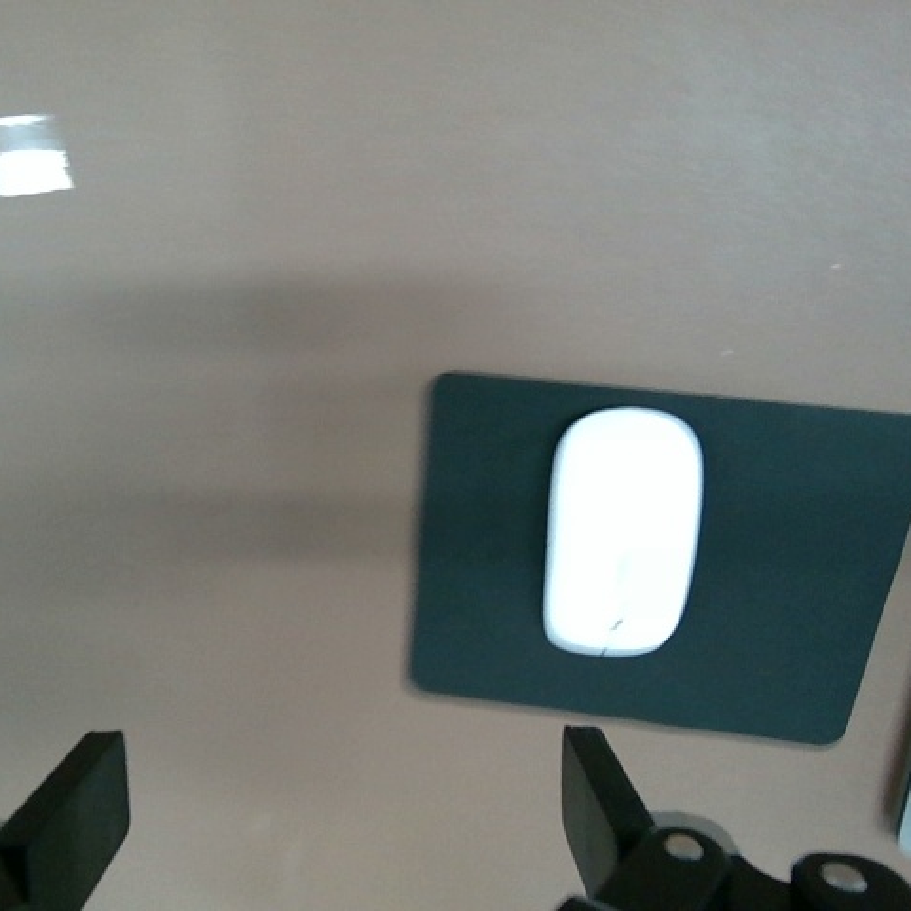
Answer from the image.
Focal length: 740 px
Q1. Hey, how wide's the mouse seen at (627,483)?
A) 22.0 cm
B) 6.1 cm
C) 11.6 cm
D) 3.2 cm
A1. B) 6.1 cm

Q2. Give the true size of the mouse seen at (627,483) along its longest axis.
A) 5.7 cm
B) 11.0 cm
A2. B) 11.0 cm

